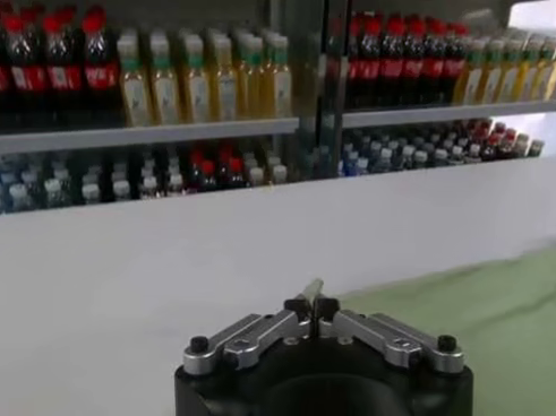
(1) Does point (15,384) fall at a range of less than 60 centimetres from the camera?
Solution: yes
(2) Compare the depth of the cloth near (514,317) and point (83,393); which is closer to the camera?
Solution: point (83,393)
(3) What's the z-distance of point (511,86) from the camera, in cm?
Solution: about 118.4 centimetres
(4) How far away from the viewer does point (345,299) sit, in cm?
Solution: about 31.8 centimetres
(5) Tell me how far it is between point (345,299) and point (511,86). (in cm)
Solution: about 120.7 centimetres
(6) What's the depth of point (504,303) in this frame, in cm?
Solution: about 30.9 centimetres
